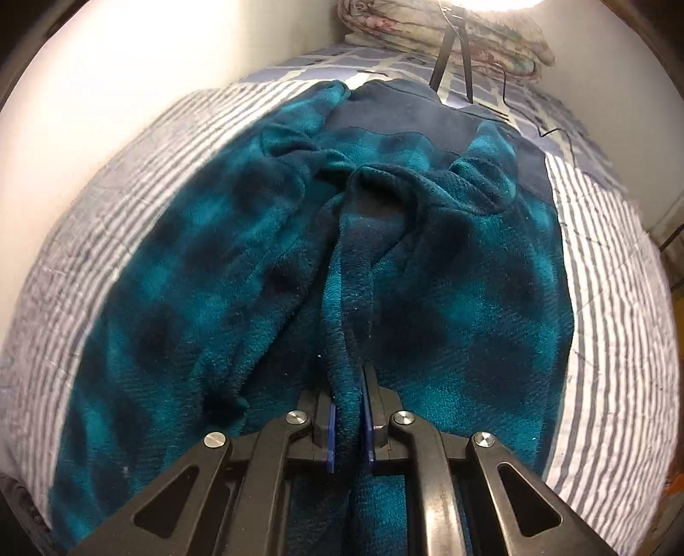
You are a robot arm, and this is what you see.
Which one is closer up, the spot at pixel (x=218, y=261) or the spot at pixel (x=322, y=165)?
Answer: the spot at pixel (x=218, y=261)
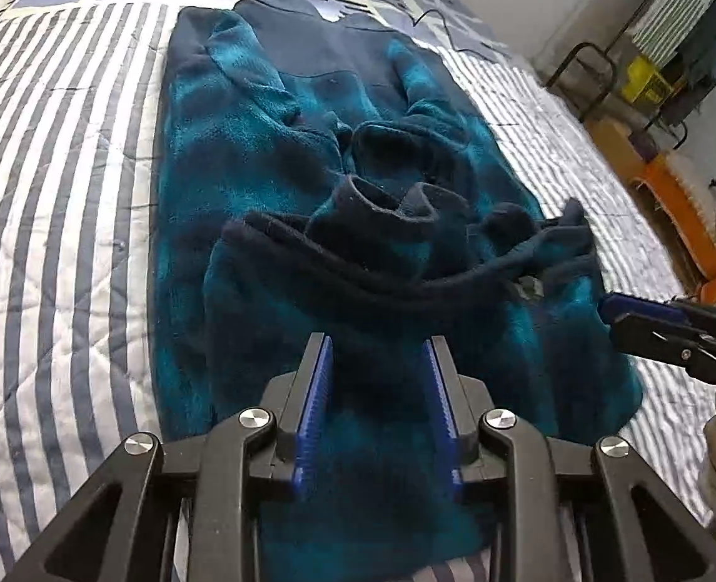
Which one is closer up, the spot at pixel (x=239, y=303) or the spot at pixel (x=469, y=62)?
Answer: the spot at pixel (x=239, y=303)
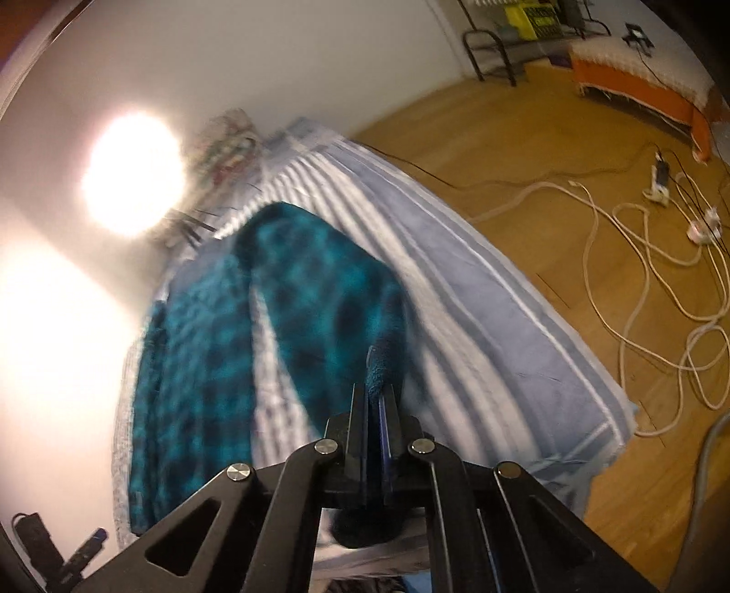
Which one is closer up, the spot at pixel (x=391, y=210) or the spot at pixel (x=442, y=388)?
Answer: the spot at pixel (x=442, y=388)
